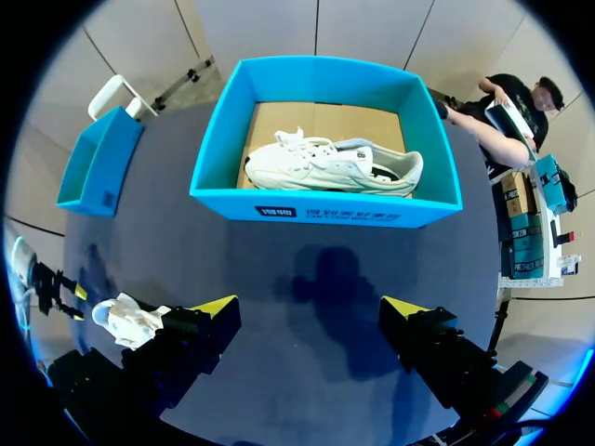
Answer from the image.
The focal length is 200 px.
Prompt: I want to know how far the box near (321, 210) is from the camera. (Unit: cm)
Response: 26.4

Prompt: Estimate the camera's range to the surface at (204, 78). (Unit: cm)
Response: 142.0

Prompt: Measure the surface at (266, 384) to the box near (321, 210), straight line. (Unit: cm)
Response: 34.9

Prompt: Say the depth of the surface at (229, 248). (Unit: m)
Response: 0.340

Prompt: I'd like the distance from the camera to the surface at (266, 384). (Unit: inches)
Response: 11.4

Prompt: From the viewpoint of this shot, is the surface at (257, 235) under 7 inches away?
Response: No.

